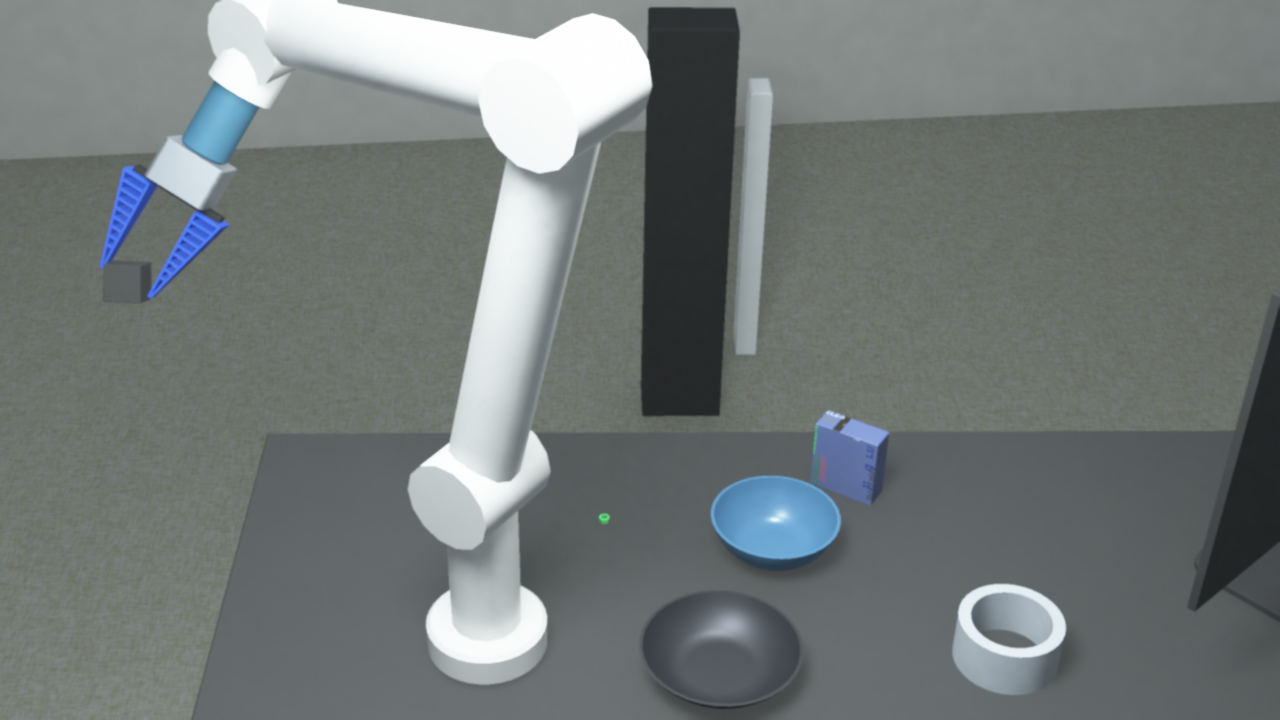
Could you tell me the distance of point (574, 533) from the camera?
170.7cm

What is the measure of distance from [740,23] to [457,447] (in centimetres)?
286.2

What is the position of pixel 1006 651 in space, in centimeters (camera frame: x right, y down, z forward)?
(33.3, 26.5, 150.6)

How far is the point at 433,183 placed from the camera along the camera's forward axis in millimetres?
3965

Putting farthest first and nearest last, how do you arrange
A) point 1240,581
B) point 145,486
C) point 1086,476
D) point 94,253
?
point 94,253 > point 145,486 > point 1086,476 > point 1240,581

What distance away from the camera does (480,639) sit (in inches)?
59.96

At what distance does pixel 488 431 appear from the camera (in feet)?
4.507

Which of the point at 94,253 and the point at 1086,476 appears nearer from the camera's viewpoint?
the point at 1086,476

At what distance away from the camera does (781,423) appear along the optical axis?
3.185 m

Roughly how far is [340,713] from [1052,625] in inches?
25.98

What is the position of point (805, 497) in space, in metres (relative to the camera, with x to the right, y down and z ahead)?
(0.171, 0.142, 1.712)

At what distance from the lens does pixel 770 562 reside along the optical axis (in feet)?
5.312

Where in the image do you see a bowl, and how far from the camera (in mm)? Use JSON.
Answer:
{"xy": [721, 649], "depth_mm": 1564}

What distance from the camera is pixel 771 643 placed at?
1.560m

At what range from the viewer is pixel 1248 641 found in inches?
62.62

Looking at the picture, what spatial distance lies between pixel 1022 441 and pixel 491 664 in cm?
68.4

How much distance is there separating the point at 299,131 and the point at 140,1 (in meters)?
0.482

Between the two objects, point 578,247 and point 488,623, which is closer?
point 488,623
